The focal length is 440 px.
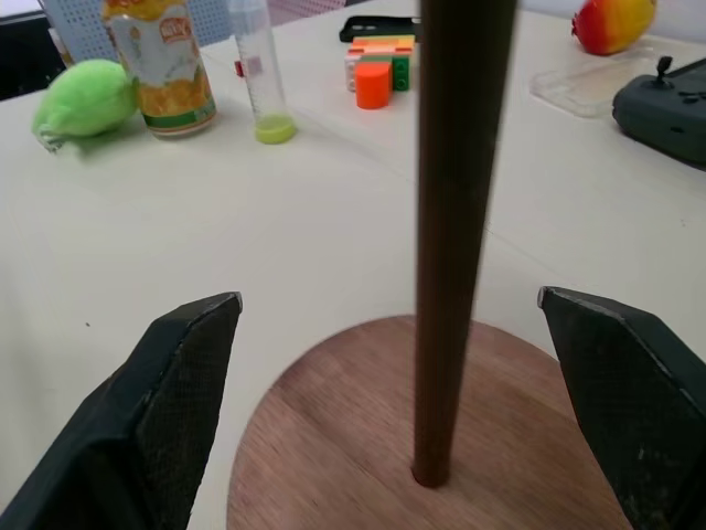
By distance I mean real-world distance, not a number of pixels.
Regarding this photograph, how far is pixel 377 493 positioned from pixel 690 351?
0.10 metres

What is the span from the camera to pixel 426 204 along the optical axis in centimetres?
6.9

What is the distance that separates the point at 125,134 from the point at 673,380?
17.17 inches

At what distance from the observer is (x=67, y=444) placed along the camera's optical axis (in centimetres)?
5.4

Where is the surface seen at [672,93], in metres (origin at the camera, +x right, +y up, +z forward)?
(0.225, 0.119, 0.299)

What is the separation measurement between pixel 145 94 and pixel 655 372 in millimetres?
386

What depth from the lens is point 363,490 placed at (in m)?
0.14

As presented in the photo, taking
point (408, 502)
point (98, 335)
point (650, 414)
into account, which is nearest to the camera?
point (650, 414)

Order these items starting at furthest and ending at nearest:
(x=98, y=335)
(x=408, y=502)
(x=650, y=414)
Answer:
(x=98, y=335) > (x=408, y=502) > (x=650, y=414)

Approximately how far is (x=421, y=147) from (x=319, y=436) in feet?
0.40

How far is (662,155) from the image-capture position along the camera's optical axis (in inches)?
11.94

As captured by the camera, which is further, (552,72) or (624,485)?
(552,72)

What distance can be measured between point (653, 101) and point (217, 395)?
0.35m

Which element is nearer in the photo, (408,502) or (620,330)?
(620,330)

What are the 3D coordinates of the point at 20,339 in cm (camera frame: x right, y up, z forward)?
(-16.8, -3.8, 22.0)

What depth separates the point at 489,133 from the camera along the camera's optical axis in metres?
0.06

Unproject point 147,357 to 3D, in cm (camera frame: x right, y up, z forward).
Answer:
(-3.1, -1.4, 6.6)

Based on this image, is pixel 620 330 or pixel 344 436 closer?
pixel 620 330

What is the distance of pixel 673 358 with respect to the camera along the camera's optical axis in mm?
64

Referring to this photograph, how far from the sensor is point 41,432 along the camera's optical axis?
181mm

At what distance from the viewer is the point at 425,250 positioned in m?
0.07

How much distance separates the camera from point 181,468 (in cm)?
6.7

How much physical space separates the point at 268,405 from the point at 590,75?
42.4cm
